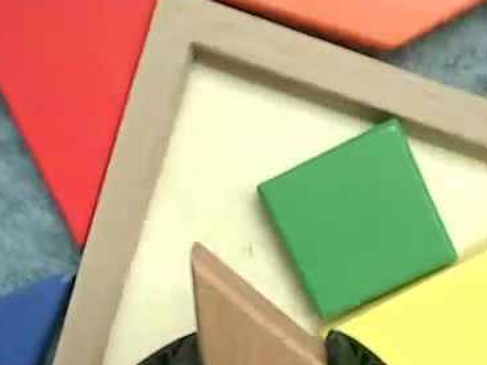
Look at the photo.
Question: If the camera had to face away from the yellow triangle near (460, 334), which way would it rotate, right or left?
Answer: left

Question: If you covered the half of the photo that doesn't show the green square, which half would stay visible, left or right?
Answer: right

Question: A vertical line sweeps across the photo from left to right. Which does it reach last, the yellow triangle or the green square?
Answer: the yellow triangle

